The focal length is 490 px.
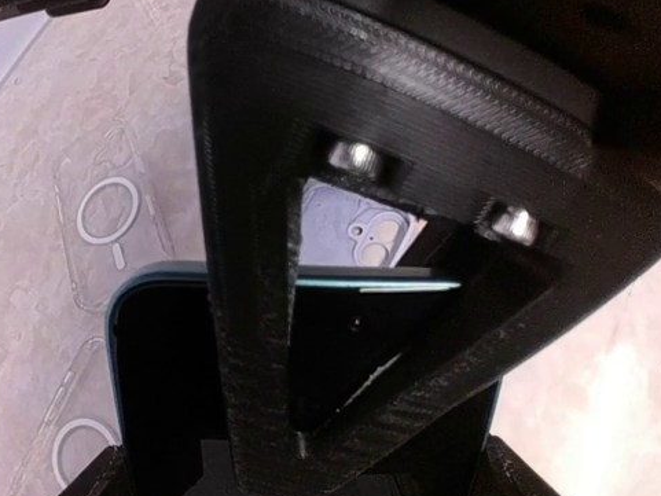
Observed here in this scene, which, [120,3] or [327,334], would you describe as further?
[120,3]

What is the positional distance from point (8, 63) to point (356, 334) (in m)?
0.592

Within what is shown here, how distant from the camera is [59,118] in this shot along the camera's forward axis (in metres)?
0.385

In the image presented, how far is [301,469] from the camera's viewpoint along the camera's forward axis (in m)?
0.074

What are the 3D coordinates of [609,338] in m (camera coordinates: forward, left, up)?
(0.243, -0.159, -0.052)

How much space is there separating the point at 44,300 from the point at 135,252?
82 millimetres

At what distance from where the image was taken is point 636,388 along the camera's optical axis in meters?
0.228

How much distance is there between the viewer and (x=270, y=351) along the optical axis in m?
0.062

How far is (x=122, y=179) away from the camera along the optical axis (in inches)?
13.32

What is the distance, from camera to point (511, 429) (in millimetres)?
234

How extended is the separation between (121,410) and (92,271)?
0.263 meters

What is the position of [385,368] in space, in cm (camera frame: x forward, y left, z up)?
(7.2, -0.8, -1.8)

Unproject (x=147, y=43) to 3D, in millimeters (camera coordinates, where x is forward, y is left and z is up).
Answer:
(405, 169, 192)

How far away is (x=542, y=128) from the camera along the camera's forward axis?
44mm

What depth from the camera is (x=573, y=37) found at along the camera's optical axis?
0.039 meters

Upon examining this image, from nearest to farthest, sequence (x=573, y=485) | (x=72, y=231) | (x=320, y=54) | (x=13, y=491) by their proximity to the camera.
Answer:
(x=320, y=54) < (x=573, y=485) < (x=13, y=491) < (x=72, y=231)

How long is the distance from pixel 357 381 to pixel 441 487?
3.9 cm

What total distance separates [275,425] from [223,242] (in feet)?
0.103

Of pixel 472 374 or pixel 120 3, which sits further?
pixel 120 3

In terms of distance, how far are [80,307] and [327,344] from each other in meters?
0.286

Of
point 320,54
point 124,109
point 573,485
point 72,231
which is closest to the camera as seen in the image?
point 320,54

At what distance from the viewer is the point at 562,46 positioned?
0.040m

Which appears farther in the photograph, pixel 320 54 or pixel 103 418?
pixel 103 418
